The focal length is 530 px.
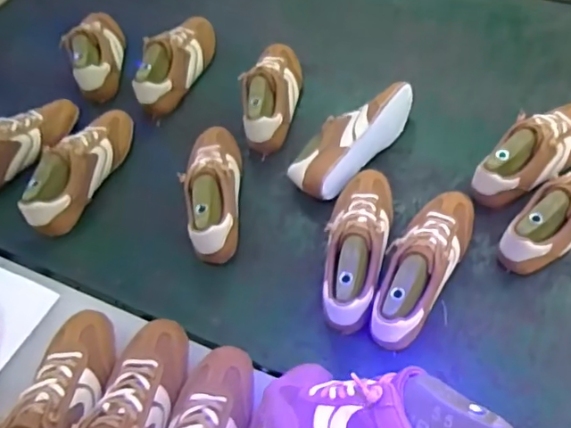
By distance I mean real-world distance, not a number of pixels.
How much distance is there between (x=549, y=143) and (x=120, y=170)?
661mm

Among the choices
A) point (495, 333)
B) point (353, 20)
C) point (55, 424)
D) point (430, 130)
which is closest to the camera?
point (55, 424)

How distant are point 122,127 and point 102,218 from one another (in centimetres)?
15.8

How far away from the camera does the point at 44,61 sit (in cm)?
113.0

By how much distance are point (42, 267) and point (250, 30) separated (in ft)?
1.889

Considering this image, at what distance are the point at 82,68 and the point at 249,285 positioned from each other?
20.28 inches

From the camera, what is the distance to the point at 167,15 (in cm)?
115.1

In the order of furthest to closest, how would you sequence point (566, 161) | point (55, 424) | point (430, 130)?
point (430, 130) → point (566, 161) → point (55, 424)

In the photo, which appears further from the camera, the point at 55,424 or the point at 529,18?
the point at 529,18

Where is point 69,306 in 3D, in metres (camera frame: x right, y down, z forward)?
(-0.267, 0.117, 0.719)

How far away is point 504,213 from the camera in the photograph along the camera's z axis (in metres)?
0.710

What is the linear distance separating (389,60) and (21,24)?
80.0cm

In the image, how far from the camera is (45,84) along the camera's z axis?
3.606ft

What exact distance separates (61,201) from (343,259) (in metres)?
0.444

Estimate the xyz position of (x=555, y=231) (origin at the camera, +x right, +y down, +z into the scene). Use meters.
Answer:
(0.340, 0.022, 0.622)

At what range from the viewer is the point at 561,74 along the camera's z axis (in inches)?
33.68

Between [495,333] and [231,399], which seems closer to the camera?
[231,399]

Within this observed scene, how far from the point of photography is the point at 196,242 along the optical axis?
0.732m

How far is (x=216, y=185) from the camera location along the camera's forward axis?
0.754m

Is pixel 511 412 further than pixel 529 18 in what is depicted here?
No

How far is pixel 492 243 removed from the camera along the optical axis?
0.695 meters

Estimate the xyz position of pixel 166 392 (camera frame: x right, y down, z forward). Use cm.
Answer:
(-12.2, 18.9, 58.3)

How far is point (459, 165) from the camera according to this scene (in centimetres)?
78.9
